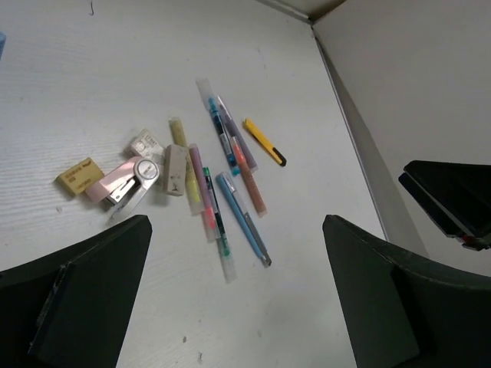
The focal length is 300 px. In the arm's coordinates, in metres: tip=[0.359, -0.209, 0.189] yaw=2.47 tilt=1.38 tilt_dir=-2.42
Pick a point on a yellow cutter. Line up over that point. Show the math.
Yellow cutter: pixel (263, 142)
Spot straight below the gripper: (107, 266)
Offset right in the image ≈ 0.194 m
Offset up in the image ≈ 0.211 m
Image right, in the arm's axes = (cos(yaw), sin(yaw)) = (cos(2.47), sin(2.47)) = (-0.783, 0.622)
Image up, in the arm's axes = (-sin(yaw), cos(yaw)) = (-0.622, -0.783)
Move = offset right · image right + offset up · image up = 0.194 · (-0.783, 0.622) + 0.211 · (-0.622, -0.783) = (-0.283, -0.045) m
Goal = tip + move = (0.359, -0.209) + (-0.283, -0.045) = (0.076, -0.254) m
Distance to move = √((-0.283)² + (-0.045)²) = 0.287 m
Already lined up (within 0.02 m)? 0.287 ≥ 0.02, so no
